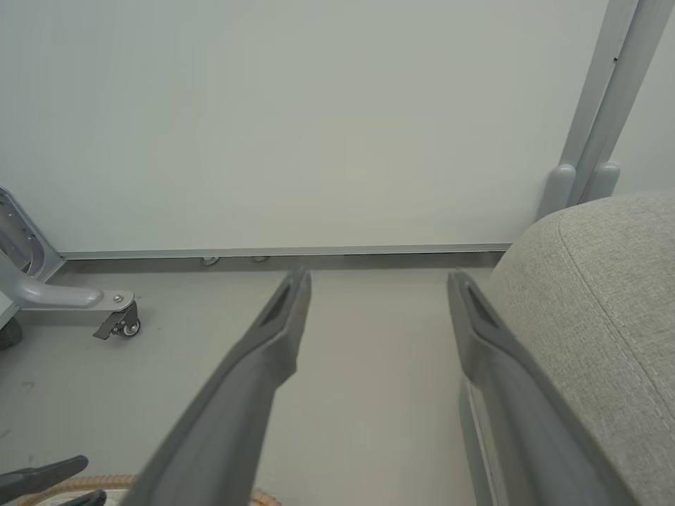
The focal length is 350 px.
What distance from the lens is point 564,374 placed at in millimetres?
202

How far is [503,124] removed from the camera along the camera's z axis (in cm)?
46.3

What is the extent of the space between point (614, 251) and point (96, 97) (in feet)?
2.080

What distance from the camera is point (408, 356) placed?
21.17 inches

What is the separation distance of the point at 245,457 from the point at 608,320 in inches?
8.60

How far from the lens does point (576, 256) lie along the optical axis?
0.763ft

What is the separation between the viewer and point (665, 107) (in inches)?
16.40

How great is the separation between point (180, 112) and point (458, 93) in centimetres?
38.8

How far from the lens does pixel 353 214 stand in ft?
1.934

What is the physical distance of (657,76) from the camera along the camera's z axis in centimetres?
39.5

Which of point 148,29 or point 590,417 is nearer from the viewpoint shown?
point 590,417

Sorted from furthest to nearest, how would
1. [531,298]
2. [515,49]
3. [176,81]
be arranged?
[176,81] → [515,49] → [531,298]

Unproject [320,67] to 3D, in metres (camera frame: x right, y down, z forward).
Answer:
(-0.021, -0.239, 0.442)

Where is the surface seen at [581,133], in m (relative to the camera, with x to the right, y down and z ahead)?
(0.348, -0.171, 0.458)

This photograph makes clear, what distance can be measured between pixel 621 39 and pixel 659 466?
1.561 ft

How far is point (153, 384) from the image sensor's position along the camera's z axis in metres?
0.560

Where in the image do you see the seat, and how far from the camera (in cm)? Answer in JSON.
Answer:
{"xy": [654, 330], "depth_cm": 17.1}

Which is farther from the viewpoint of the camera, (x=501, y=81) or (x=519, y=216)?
(x=519, y=216)
